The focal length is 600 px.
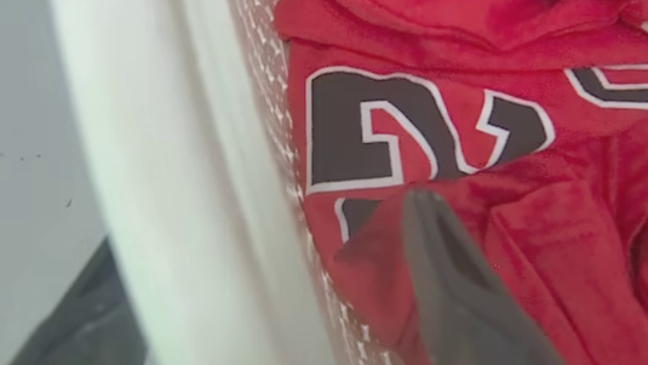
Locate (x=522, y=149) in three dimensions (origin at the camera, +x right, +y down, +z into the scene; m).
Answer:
(0.067, -0.011, 0.204)

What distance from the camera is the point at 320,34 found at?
0.219 m

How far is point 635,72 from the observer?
0.695 feet

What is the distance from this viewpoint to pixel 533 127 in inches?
8.08

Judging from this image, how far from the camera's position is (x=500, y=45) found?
206 millimetres

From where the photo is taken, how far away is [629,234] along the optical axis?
8.24 inches

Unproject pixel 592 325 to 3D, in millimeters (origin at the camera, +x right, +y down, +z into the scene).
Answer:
(88, 47, 198)

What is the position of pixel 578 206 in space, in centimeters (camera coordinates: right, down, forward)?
(8.4, 0.8, 20.1)

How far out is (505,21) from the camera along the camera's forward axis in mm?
207

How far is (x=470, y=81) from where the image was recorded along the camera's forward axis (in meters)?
0.210

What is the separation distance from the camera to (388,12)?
20.7cm

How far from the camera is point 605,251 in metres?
0.199
